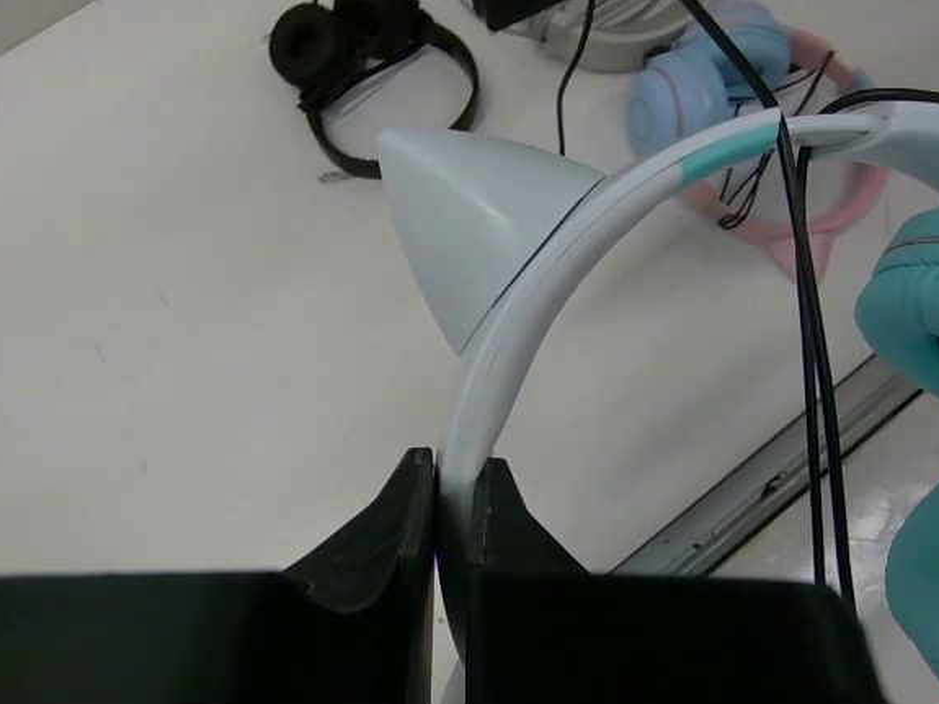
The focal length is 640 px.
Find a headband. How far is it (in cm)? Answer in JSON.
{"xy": [810, 49], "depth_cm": 51.2}
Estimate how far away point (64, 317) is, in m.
0.513
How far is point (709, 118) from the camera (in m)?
0.466
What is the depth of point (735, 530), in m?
0.451
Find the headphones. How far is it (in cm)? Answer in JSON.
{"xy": [325, 49], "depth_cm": 51.7}
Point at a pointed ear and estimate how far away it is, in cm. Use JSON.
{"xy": [477, 201], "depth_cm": 12.8}
